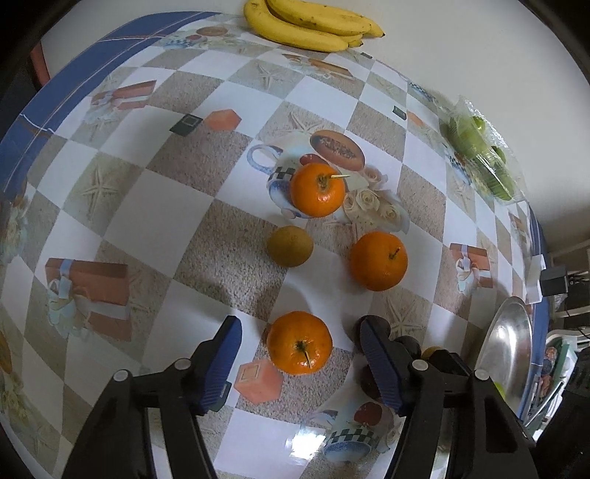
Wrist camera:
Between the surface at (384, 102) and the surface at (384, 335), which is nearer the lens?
the surface at (384, 335)
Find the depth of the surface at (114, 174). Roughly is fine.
It's 13 centimeters away.
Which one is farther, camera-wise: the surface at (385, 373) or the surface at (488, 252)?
The surface at (488, 252), by depth.
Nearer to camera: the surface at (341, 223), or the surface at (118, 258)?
The surface at (118, 258) is closest.
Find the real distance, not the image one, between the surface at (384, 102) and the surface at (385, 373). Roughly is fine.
Around 29 centimeters, point to point.
